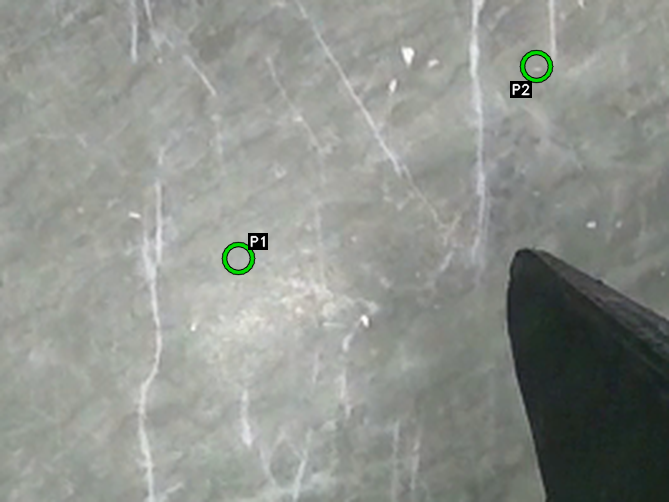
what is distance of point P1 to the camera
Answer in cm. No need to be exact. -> 41
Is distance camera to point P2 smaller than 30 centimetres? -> No
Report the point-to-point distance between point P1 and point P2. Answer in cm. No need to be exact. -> 14
